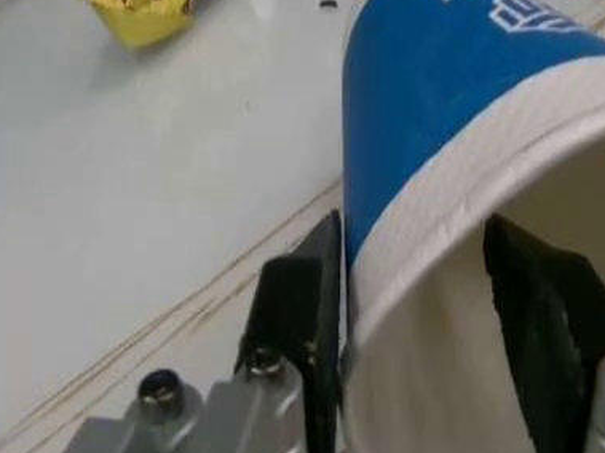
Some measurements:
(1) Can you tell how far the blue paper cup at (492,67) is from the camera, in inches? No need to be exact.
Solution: About 4 inches.
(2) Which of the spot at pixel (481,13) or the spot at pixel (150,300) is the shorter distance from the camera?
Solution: The spot at pixel (481,13).
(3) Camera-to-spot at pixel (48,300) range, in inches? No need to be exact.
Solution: About 9 inches.
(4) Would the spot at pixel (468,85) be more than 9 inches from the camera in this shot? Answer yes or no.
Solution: No.
